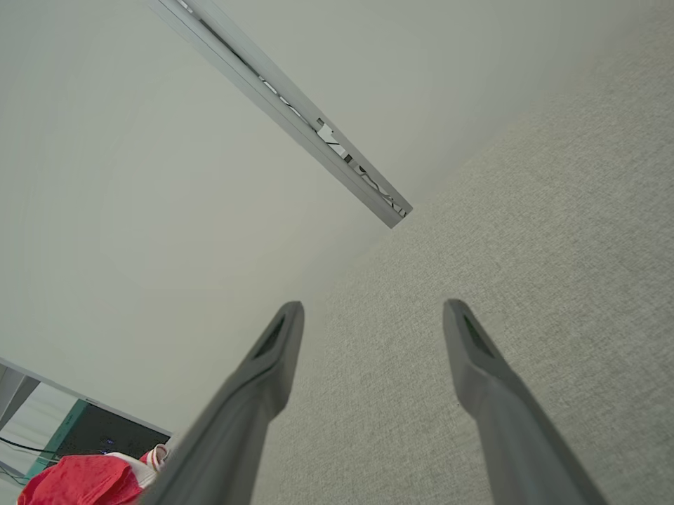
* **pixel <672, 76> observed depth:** 22.5 centimeters
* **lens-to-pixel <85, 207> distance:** 74.2 centimeters
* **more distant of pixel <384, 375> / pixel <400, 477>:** pixel <384, 375>
